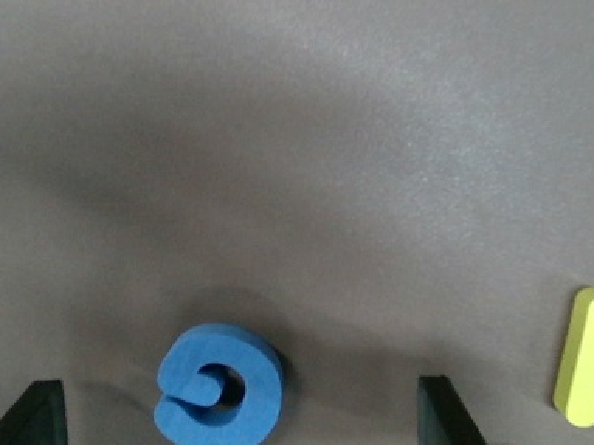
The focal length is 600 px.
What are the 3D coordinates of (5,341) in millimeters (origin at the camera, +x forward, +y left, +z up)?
(153, 74, -30)

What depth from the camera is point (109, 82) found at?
0.143 meters

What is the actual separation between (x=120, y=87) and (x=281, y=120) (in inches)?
1.58

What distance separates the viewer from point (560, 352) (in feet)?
0.515

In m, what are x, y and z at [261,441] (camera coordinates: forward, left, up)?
(0.152, 0.009, -0.053)

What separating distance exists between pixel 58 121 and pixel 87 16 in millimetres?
27

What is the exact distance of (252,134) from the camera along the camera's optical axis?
0.478 ft

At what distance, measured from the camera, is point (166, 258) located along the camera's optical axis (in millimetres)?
150

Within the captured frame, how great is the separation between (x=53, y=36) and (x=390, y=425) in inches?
5.07

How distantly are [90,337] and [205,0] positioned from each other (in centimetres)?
8.9

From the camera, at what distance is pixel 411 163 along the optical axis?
0.148m

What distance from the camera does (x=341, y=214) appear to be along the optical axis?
0.149 metres

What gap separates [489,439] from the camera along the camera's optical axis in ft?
0.527

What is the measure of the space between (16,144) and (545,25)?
0.435 ft

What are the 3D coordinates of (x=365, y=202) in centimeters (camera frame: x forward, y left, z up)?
(14.9, -1.7, 0.5)

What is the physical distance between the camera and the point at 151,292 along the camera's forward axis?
0.498 ft

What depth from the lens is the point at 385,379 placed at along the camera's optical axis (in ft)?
0.515
